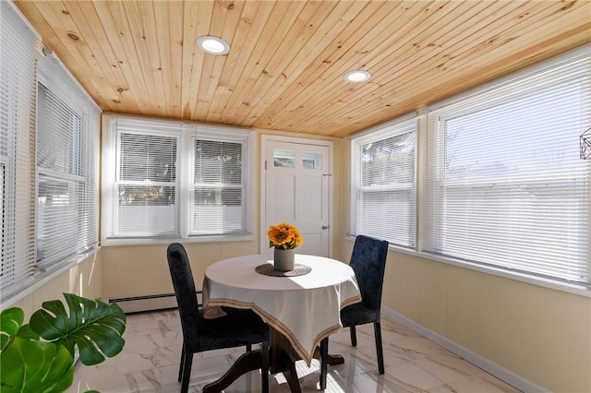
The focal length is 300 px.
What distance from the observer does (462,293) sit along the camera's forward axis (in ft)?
8.45

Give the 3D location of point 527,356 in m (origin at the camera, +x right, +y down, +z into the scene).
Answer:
(1.64, 1.13, 2.10)

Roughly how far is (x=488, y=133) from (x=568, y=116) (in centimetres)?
54

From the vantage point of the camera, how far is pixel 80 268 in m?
2.65

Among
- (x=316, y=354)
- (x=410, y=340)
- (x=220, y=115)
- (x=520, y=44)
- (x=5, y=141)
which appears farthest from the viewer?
(x=220, y=115)

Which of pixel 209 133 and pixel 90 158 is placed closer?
pixel 90 158

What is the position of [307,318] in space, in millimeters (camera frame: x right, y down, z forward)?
(74, 729, 1773)

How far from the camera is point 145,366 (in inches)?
93.6

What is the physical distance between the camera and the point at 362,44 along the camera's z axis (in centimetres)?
185

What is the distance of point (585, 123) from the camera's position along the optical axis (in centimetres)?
185

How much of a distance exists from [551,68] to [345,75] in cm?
138

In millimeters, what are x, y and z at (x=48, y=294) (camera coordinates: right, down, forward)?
(-1627, 648, 1960)

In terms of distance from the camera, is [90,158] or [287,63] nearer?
[287,63]

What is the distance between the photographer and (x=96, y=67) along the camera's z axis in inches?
86.9

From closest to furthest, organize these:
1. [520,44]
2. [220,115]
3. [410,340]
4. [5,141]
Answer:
[5,141] < [520,44] < [410,340] < [220,115]

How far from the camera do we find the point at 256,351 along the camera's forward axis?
2.16m

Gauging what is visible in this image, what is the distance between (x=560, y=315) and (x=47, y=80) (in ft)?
12.3

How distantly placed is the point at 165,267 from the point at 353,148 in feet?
9.59

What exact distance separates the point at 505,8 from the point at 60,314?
95.5 inches

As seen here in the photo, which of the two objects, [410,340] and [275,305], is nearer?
[275,305]

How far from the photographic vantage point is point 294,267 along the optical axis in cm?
225

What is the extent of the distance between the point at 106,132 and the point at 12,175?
77.1 inches

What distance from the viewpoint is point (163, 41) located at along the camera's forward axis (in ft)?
5.92
